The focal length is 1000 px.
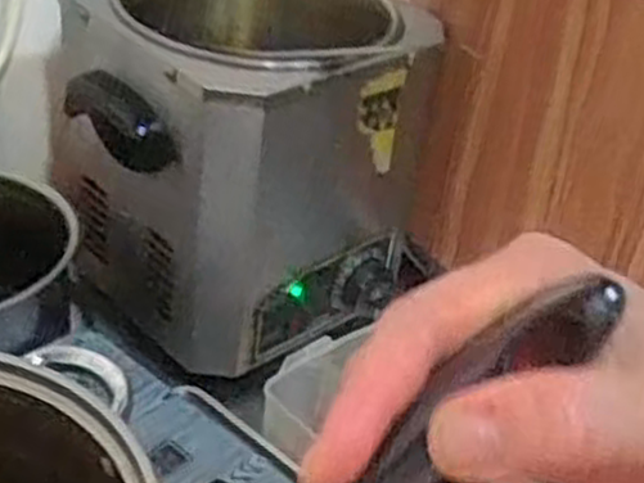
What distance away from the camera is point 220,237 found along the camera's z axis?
666mm

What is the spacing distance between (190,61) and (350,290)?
21.6 centimetres

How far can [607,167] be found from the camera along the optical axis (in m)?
0.658

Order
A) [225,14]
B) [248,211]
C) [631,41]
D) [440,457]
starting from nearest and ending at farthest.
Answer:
1. [440,457]
2. [631,41]
3. [248,211]
4. [225,14]

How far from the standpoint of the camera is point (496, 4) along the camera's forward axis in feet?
2.164

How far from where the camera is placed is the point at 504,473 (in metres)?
0.216

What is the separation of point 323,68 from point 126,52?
12.5cm

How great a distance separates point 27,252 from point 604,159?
0.424 meters

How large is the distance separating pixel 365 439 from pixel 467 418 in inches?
1.07

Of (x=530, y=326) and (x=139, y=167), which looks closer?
(x=530, y=326)

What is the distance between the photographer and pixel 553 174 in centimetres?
66.4

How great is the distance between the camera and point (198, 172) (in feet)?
2.081

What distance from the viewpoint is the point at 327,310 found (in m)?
0.727

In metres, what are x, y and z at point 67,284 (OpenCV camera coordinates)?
(-0.194, 0.033, 0.777)

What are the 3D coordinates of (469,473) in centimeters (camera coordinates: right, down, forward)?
(3.2, 5.0, 21.7)

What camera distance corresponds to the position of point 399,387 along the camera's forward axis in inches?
9.33

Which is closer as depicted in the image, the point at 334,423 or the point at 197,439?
the point at 334,423

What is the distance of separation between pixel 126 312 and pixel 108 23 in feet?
0.702

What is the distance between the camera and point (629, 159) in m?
0.655

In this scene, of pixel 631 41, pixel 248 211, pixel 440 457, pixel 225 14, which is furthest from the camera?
pixel 225 14

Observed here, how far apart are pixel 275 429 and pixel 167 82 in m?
0.223

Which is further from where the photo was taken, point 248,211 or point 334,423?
point 248,211

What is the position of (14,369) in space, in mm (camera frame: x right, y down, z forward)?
(-148, 62, 494)
